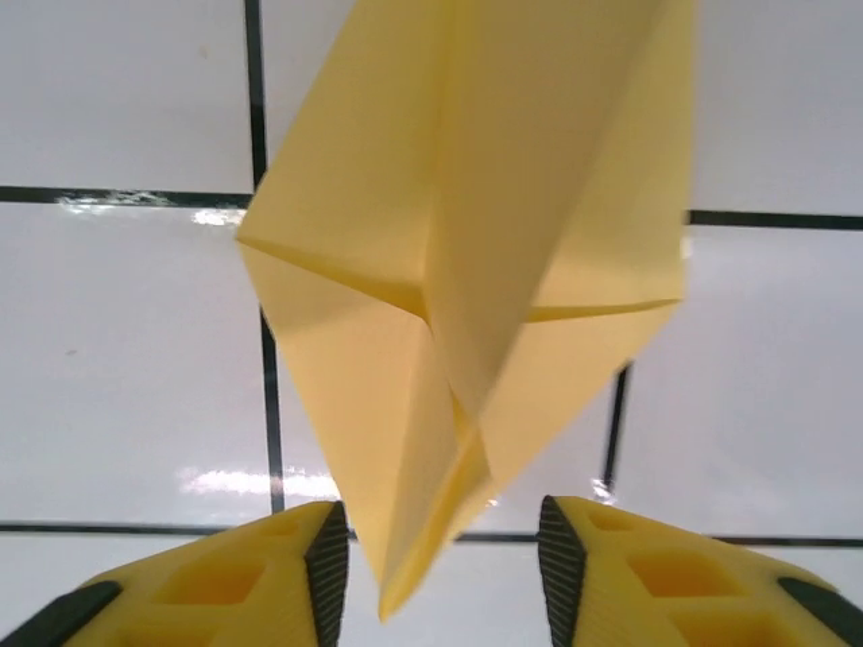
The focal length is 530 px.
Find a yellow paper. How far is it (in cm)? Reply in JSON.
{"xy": [463, 228], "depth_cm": 13.0}
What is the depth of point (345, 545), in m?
0.094
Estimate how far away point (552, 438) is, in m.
0.155
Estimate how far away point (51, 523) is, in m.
0.162
